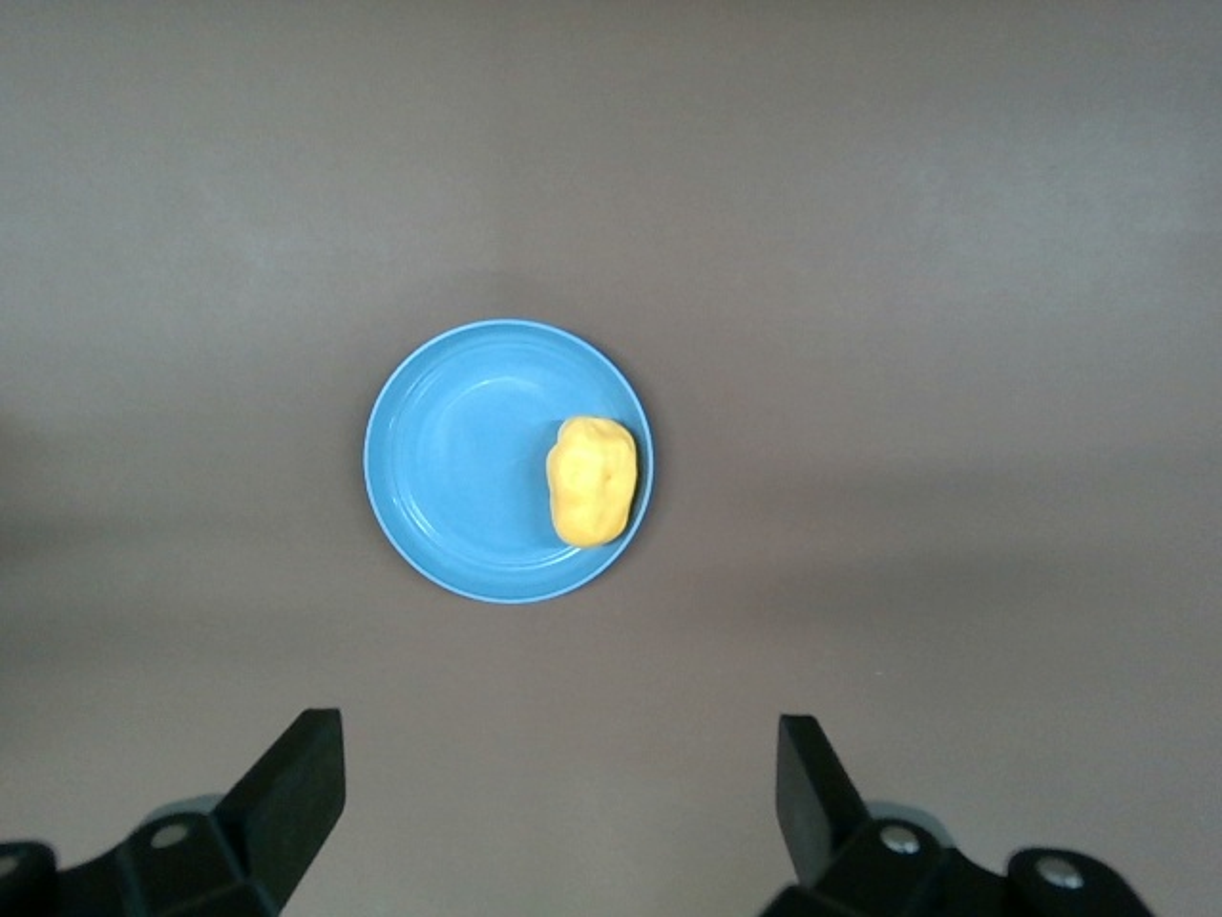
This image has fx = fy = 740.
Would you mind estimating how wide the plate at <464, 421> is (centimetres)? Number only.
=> 20.1
